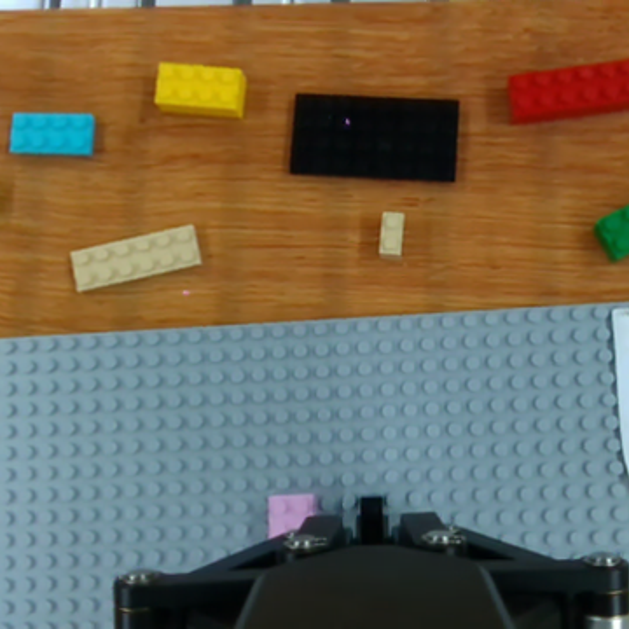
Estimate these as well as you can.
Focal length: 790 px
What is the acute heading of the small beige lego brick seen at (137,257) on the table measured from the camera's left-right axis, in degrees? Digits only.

12

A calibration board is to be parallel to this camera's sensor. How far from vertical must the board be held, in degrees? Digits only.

78

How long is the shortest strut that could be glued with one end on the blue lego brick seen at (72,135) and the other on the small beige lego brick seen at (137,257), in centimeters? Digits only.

3.7

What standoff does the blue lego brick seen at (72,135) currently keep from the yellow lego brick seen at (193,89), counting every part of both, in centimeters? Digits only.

2.7

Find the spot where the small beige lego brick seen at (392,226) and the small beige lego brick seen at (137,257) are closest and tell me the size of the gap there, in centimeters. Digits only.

6.9

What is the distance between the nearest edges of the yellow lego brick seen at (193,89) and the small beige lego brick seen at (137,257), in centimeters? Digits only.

4.5

